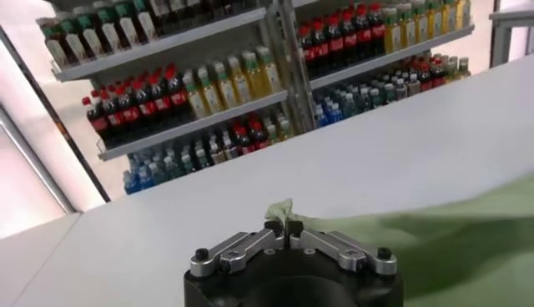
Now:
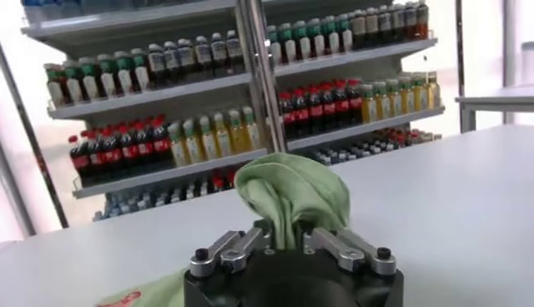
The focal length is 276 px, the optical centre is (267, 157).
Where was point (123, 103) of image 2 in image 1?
[130, 57]
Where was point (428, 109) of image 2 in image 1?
[456, 30]
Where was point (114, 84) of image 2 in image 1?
[118, 36]
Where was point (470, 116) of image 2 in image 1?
[505, 34]
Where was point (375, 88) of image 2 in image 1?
[399, 11]
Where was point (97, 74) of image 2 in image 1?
[96, 26]
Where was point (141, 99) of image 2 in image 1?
[149, 50]
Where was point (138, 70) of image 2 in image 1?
[141, 16]
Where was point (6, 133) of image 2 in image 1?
[9, 100]
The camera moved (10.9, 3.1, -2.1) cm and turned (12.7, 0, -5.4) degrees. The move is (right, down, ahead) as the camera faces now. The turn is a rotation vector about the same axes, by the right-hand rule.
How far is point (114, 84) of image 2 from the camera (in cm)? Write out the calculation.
In image 1: (118, 36)
Lens distortion: small
With the camera's turn undone = (118, 36) rotated by (-12.7, 0, 5.4) degrees = (137, 91)
Disparity in x = 137 − 114 = 23 px
Pixels from centre = 137 − 267 = -130 px
Depth = (focal length × move right − pixels from centre × move ahead) ÷ disparity = (276 × 10.9 − (-130) × (-2.1)) ÷ 23 = (3008.4 − 273) ÷ 23 = 2735.4 ÷ 23 = 118.9 cm
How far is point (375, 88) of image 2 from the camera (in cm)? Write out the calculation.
In image 1: (399, 11)
Lens distortion: small
With the camera's turn undone = (399, 11) rotated by (-12.7, 0, 5.4) degrees = (398, 94)
Disparity in x = 398 − 375 = 23 px
Pixels from centre = 398 − 267 = 131 px
Depth = (focal length × move right − pixels from centre × move ahead) ÷ disparity = (276 × 10.9 − 131 × (-2.1)) ÷ 23 = (3008.4 − (-275.1)) ÷ 23 = 3283.5 ÷ 23 = 142.8 cm
